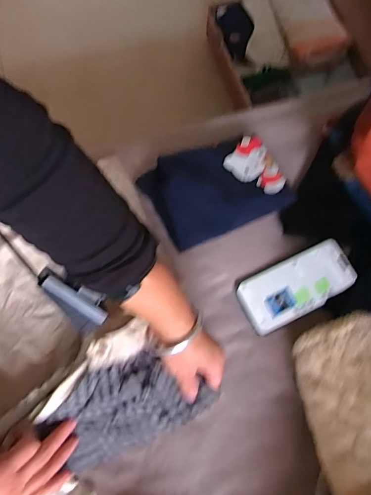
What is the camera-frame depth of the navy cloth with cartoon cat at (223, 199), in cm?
54.9
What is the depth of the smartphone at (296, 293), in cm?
52.4
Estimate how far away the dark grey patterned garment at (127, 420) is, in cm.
42.8
